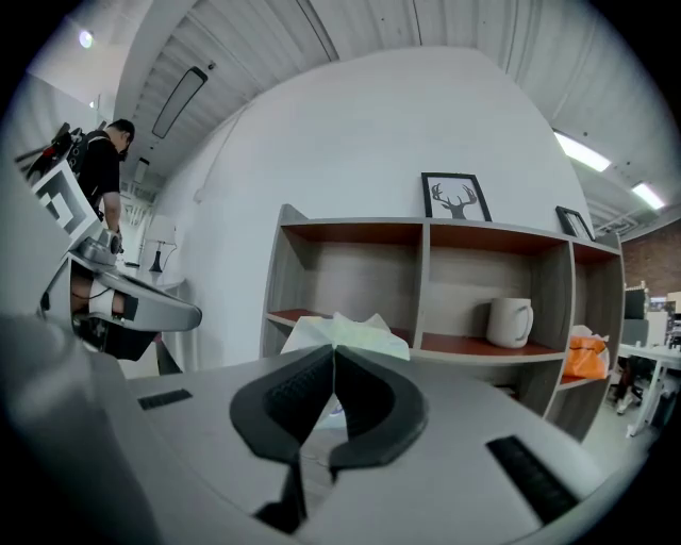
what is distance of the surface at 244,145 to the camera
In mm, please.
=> 781mm.
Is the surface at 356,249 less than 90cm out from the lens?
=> Yes.
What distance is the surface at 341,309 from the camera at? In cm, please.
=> 41.1cm.
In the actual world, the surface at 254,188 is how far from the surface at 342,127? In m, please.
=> 0.454m.
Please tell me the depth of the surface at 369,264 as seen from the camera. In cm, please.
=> 40.2cm.
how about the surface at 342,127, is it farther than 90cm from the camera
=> No.
